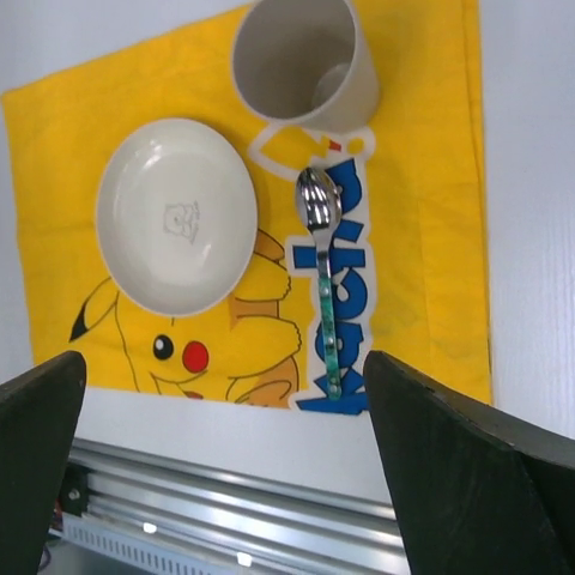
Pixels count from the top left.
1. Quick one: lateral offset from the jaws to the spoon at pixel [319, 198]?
Something like 7.7 centimeters right.
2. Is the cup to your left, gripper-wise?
nope
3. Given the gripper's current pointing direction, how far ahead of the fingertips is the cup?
29.7 centimeters along the approach axis.
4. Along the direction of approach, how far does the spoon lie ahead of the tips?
Estimated 24.0 centimeters.
